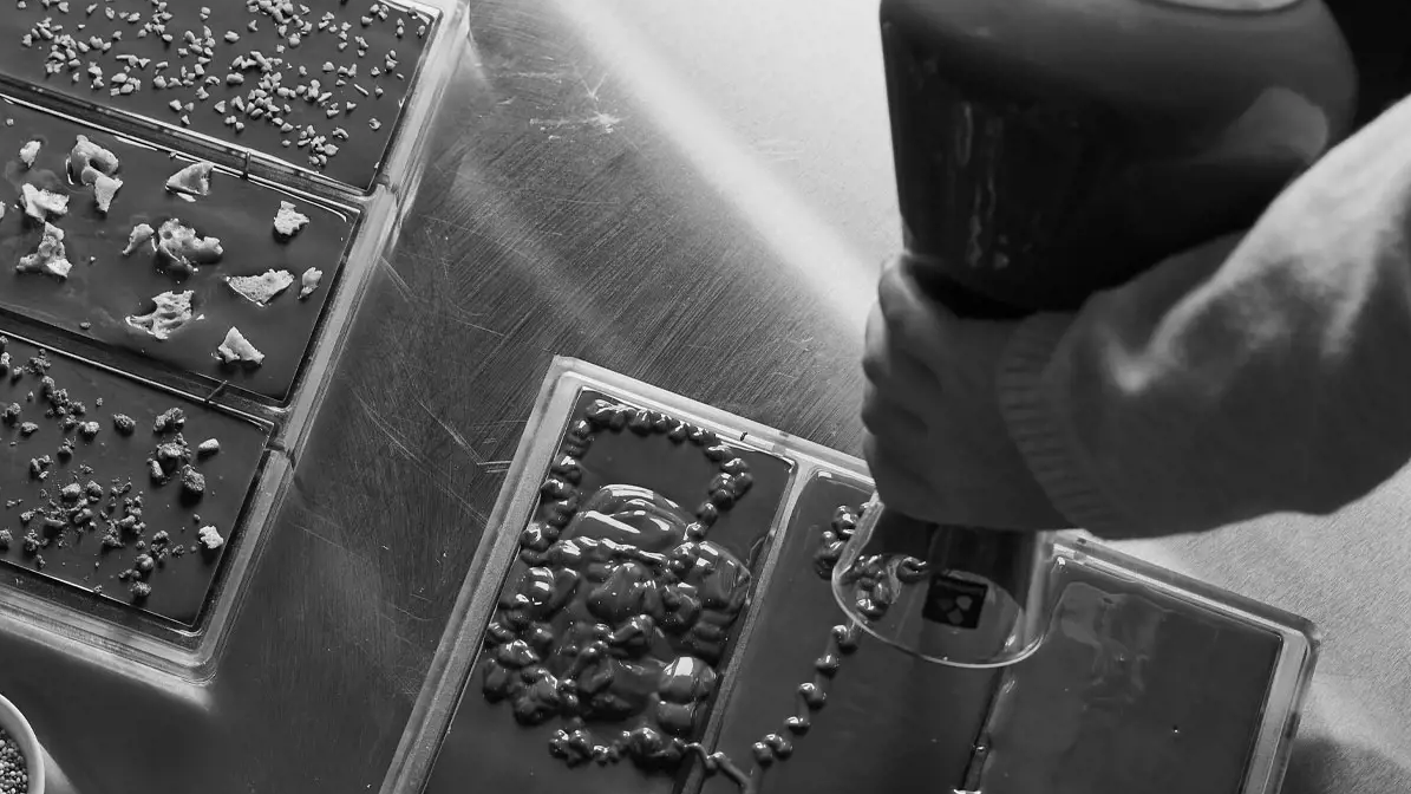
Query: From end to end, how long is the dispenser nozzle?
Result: Best guess, 6.9 centimeters.
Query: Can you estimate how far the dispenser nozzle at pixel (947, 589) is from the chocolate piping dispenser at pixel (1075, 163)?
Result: Roughly 26.2 centimeters.
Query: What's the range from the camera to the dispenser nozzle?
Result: Approximately 74.2 centimeters.
